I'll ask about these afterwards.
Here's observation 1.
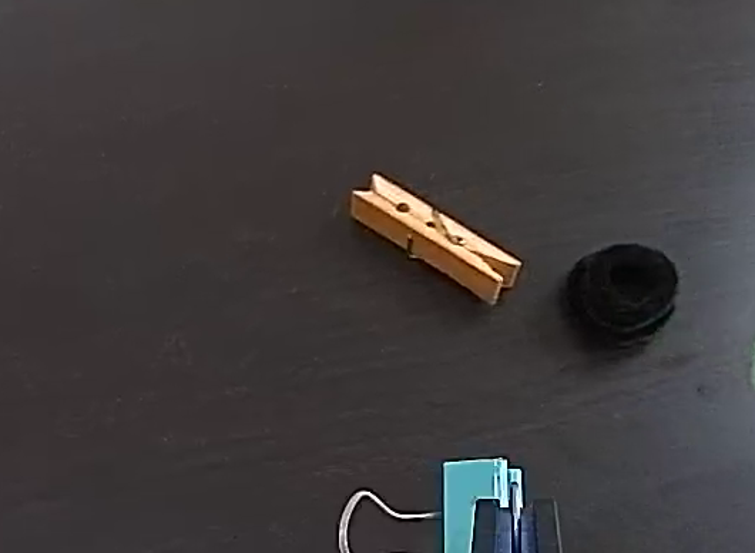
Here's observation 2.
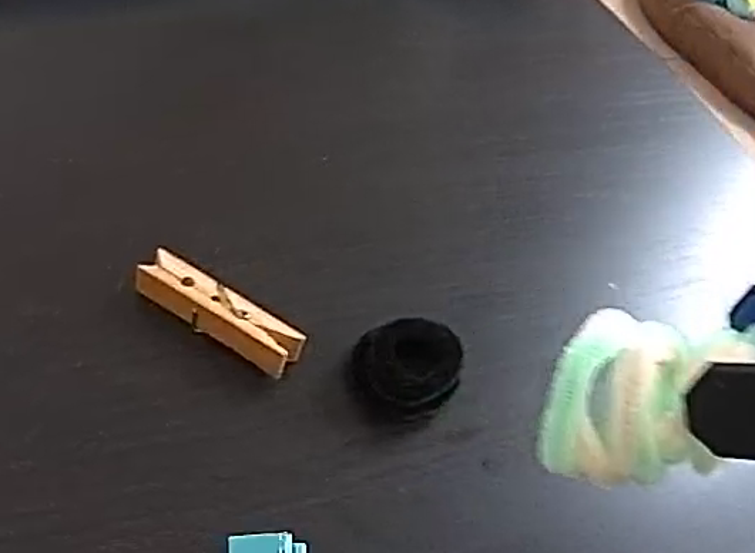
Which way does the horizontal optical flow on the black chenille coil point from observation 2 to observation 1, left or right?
right
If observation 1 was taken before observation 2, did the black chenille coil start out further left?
no
